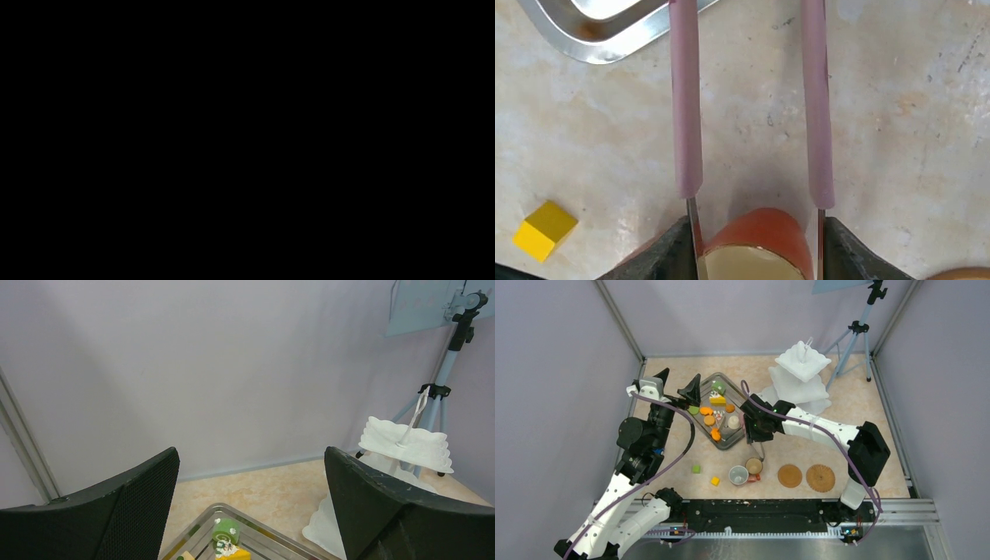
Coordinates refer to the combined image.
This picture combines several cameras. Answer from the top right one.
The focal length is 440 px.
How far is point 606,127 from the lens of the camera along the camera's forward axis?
26.9 centimetres

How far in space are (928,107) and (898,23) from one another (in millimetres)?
44

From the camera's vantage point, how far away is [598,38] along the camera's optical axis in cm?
23.6

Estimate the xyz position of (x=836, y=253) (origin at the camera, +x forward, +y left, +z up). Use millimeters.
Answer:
(108, -24, -29)

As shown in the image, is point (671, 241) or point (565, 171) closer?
point (671, 241)

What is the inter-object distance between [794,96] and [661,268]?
0.150 m

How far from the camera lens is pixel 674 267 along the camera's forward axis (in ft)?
0.327

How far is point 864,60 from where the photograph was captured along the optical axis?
213 mm

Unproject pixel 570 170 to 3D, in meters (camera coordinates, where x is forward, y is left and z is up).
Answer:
(0.290, 0.110, -0.020)

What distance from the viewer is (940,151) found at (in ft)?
0.723

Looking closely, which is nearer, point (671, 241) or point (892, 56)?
point (671, 241)

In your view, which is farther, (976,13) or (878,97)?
(878,97)

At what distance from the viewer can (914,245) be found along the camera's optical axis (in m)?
0.246

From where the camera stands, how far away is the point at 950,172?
0.734 feet

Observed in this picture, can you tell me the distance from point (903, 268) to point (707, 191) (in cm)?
12.6

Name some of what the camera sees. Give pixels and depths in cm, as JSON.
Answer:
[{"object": "brown cup", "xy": [758, 271], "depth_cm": 21.2}]

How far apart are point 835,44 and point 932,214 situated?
0.356 ft

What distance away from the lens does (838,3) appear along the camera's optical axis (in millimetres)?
206
